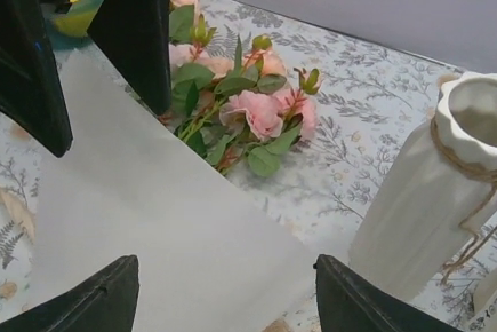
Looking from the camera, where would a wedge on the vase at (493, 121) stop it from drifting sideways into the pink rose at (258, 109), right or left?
left
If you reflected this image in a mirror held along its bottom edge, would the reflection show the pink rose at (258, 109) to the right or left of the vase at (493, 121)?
left
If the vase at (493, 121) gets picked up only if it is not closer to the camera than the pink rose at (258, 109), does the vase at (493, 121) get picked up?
no
